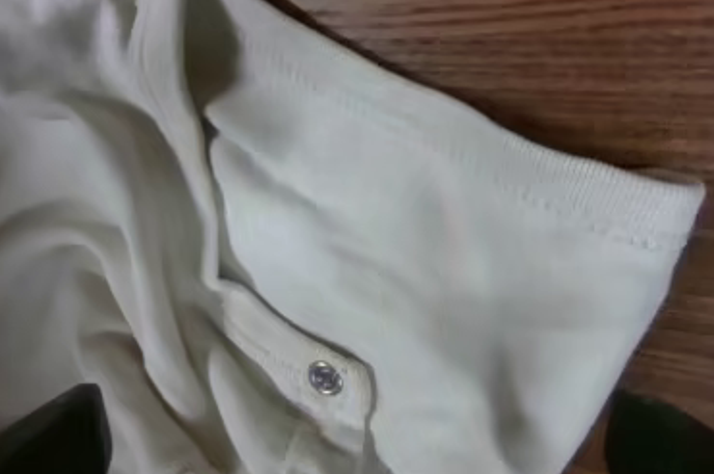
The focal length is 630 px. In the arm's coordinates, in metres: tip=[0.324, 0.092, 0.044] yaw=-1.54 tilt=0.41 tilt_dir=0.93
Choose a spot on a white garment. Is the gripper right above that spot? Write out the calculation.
White garment: at (209, 210)
Going straight down, the gripper lands at: (448, 299)
Offset right in the image ≈ -0.065 m
Offset up in the image ≈ 0.016 m
Image right, in the arm's axes = (cos(yaw), sin(yaw)) = (cos(-1.54), sin(-1.54)) = (0.031, -1.000)
Image up, in the arm's axes = (-sin(yaw), cos(yaw)) = (1.000, 0.031)
Move = offset right × image right + offset up × image up = -0.065 × (0.031, -1.000) + 0.016 × (1.000, 0.031) = (0.014, 0.065) m
Goal = tip + move = (0.324, 0.092) + (0.014, 0.065) = (0.338, 0.157) m
Distance to move = √(0.014² + 0.065²) = 0.066 m
Lined up (within 0.02 m)? 0.066 ≥ 0.02, so no
